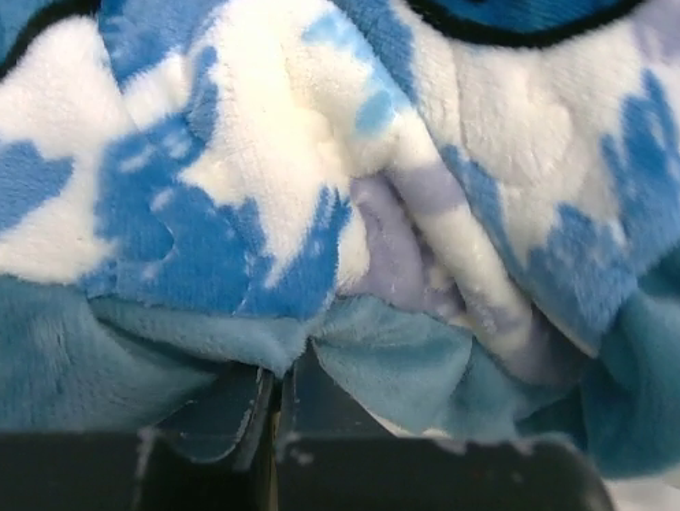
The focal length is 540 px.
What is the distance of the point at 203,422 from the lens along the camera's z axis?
79mm

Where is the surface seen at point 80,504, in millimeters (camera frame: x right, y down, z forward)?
(-15, 14, 29)

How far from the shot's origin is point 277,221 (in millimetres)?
102

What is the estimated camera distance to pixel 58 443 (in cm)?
3.2

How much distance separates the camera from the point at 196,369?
10.8 cm

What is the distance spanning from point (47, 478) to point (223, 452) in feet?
0.115

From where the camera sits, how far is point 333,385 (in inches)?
3.83

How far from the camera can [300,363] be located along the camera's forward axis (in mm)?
108

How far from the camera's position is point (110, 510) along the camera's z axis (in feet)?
0.097

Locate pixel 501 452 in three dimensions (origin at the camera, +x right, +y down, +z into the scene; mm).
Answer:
(10, 12, 33)

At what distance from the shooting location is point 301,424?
7.8 centimetres

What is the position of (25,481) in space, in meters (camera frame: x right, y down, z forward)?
(-0.018, 0.013, 0.030)

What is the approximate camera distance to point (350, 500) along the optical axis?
30 millimetres
